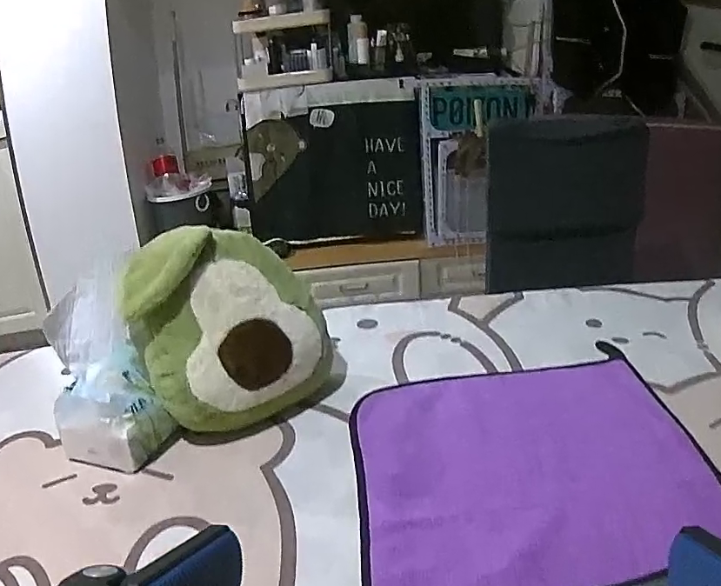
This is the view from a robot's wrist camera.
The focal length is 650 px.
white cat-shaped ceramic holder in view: No.
the spot at pixel (506, 512) observed depth: 45.4 centimetres.
the spot at pixel (604, 543) range from camera: 41.3 centimetres.
the plastic-wrapped tissue pack distance from viewpoint: 52.8 centimetres.
